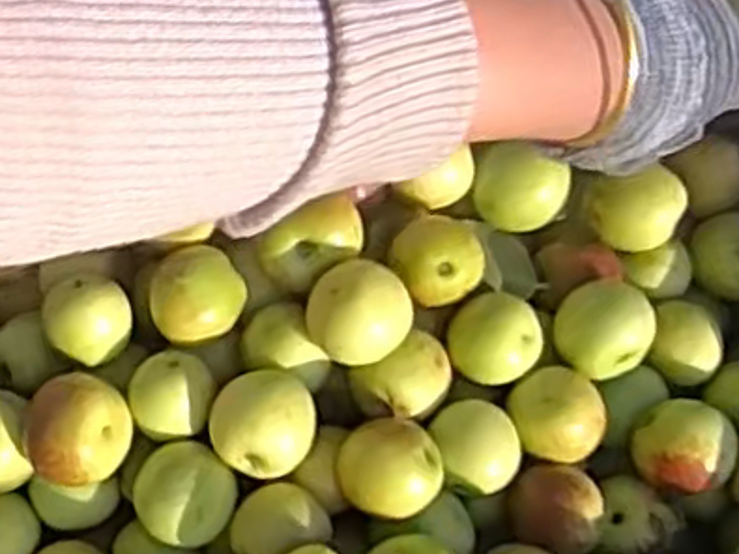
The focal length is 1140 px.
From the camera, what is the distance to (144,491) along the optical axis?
1.210 ft

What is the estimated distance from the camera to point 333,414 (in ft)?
1.34

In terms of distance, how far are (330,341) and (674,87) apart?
13.6cm

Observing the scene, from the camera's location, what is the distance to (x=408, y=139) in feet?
1.03

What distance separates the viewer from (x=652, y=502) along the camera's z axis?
16.33 inches

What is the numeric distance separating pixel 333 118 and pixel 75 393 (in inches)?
5.67

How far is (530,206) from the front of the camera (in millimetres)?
431

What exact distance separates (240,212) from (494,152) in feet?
0.47

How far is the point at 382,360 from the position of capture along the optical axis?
0.39 metres

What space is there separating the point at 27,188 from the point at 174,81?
0.135 feet

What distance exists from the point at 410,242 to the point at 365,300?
42 mm

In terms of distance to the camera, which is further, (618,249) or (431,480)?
(618,249)

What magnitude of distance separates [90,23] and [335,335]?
16.1cm

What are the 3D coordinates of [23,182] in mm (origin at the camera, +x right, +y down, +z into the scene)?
(-76, -21, 246)

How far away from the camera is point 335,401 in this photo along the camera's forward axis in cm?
40.9

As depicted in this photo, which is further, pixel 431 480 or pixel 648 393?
pixel 648 393

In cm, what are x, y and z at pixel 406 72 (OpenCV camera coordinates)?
(0.9, -5.2, 30.0)

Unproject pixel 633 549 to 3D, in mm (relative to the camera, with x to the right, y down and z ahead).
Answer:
(90, 95, 409)

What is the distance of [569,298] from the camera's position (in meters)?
0.42

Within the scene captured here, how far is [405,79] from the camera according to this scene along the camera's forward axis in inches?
11.77
